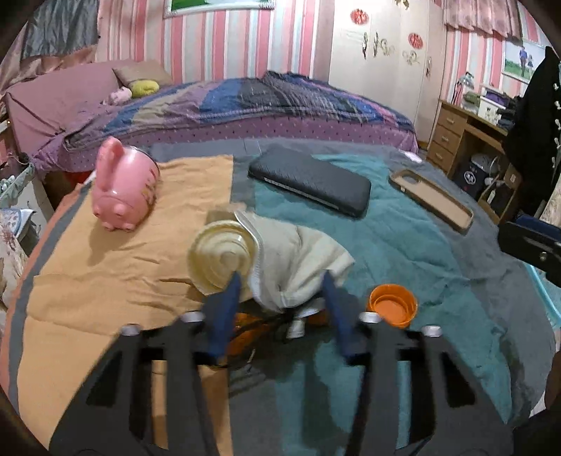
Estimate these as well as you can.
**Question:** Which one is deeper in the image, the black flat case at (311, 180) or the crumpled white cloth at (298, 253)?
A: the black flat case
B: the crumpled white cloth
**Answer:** A

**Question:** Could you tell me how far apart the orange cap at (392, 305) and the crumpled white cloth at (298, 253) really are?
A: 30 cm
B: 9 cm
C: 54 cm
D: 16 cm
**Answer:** B

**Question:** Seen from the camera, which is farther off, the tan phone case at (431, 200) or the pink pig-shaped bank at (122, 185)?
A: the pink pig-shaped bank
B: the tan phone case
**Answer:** B

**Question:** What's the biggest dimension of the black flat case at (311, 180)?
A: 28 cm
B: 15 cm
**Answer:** B

